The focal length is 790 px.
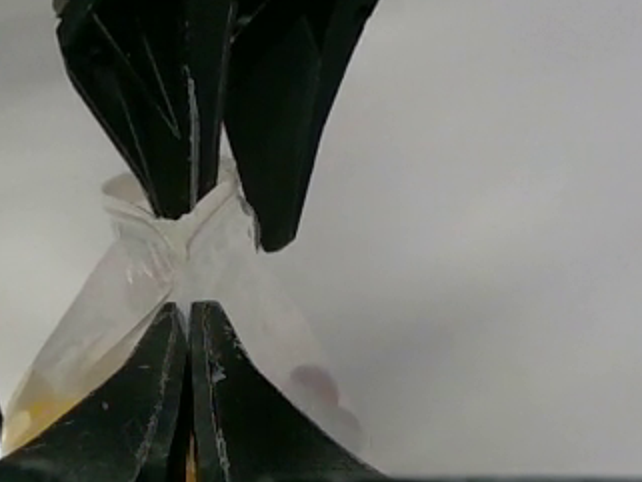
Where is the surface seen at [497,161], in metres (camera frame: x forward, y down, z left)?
(0.567, -0.056, -0.121)

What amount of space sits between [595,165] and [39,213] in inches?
15.12

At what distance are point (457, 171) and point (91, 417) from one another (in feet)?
1.61

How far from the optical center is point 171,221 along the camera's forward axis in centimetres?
24.2

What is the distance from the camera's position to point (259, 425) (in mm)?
90

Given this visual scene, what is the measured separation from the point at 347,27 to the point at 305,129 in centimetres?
3.4

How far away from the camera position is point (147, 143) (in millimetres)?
240

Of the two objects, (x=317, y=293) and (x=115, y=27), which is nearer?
(x=115, y=27)

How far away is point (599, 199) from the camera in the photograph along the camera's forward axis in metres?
0.56

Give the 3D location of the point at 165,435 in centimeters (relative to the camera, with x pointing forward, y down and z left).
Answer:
(8.6, 2.1, 1.7)

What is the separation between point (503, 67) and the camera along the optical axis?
62.1 centimetres

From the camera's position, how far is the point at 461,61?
620 millimetres

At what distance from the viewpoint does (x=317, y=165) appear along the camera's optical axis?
0.55 m

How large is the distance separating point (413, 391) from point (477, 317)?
0.216ft

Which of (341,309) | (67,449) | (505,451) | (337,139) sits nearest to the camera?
(67,449)

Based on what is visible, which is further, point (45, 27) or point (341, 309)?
point (45, 27)

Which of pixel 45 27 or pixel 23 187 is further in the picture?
pixel 45 27

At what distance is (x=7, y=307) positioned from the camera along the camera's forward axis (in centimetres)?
46.4

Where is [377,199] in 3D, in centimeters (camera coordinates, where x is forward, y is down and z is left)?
(53.7, -2.9, -3.6)

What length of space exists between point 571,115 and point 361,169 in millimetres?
167

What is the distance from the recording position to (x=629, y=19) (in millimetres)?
665

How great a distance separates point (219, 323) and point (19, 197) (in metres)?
0.42

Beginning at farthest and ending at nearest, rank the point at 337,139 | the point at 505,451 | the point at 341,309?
the point at 337,139, the point at 341,309, the point at 505,451
